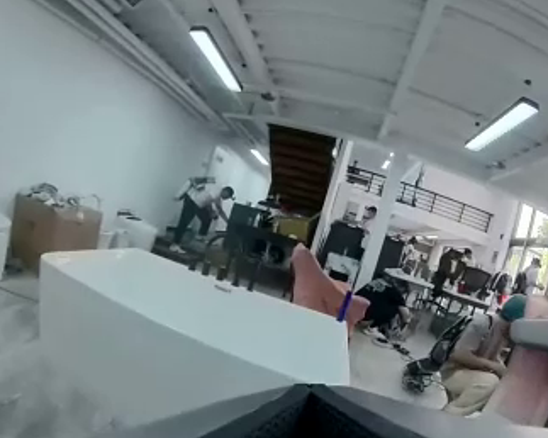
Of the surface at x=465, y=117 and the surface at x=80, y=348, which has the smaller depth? the surface at x=80, y=348
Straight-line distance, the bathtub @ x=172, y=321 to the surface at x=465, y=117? 11.8 ft
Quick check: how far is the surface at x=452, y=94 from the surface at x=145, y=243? 13.9 ft
